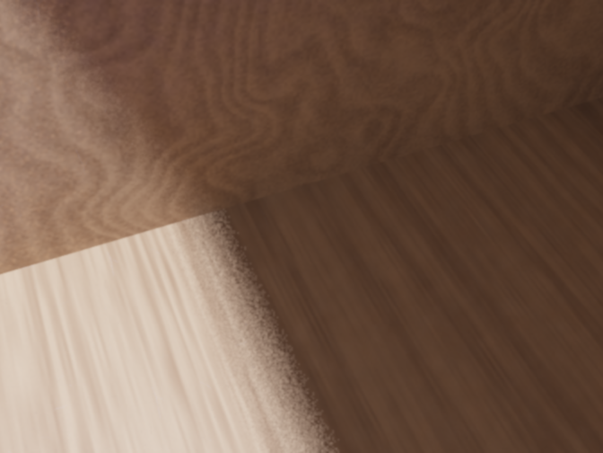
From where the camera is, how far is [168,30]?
208 millimetres

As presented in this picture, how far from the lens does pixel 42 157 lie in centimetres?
22.2

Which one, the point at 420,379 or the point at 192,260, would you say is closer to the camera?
the point at 420,379

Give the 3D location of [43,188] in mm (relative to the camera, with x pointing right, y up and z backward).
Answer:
(-82, 12, -231)

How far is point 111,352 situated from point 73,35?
3.86 inches

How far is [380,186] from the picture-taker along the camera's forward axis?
28.2 centimetres

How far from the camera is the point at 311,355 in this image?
23.2 cm

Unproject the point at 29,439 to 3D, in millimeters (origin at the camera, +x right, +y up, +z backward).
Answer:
(-79, -62, -211)

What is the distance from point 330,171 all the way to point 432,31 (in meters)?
0.066

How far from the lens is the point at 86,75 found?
0.208 metres

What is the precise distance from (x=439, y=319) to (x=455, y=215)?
49 millimetres

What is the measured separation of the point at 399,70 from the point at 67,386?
154 millimetres

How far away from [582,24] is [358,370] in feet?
0.534

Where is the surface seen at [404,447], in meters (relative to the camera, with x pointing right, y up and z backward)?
(0.030, -0.065, -0.212)

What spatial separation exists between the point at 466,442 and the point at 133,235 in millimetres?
135

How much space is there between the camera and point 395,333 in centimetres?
23.8

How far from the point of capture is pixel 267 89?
23.9cm

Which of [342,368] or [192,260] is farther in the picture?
[192,260]

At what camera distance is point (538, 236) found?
267 millimetres

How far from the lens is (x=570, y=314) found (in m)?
0.244
